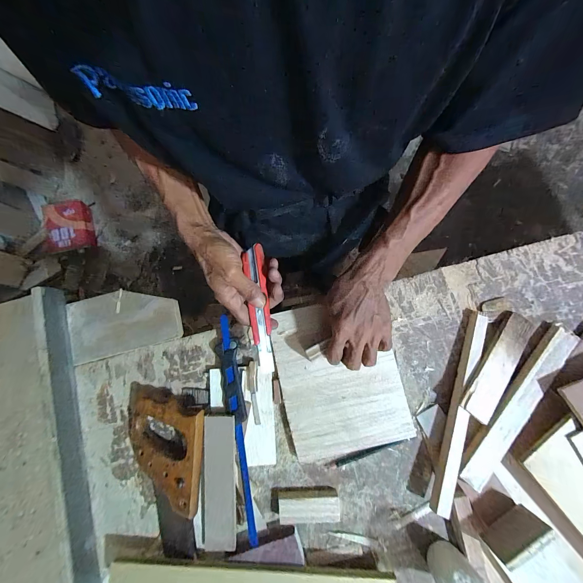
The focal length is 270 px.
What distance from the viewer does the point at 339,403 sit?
38.8 cm

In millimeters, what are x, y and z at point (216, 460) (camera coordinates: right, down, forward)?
(-103, 234, 373)

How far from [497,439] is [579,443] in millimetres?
93

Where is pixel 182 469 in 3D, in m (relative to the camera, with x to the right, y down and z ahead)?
(-0.147, 0.238, 0.362)

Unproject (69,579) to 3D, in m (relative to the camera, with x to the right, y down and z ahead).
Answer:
(-0.283, 0.366, 0.343)

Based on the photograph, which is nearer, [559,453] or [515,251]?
[559,453]

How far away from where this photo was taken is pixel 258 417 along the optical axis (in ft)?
1.30

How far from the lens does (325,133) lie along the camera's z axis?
20.4 cm

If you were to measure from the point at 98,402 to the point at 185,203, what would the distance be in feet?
1.11

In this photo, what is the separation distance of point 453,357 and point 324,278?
9.87 inches

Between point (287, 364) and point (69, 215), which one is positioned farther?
point (69, 215)

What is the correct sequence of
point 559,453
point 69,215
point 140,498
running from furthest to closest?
point 69,215, point 140,498, point 559,453

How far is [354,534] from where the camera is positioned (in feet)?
1.23

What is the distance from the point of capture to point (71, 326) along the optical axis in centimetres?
42.9

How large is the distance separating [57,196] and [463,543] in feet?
6.31

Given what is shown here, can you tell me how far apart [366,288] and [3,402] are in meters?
0.56

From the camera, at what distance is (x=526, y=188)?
1.46 m

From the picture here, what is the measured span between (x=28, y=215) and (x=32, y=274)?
395 mm

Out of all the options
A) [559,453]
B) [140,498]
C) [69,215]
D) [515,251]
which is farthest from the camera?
[69,215]

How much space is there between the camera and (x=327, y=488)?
387 mm

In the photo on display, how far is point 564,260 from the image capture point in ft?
1.44

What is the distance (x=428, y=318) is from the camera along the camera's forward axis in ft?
1.39

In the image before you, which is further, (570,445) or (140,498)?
(140,498)
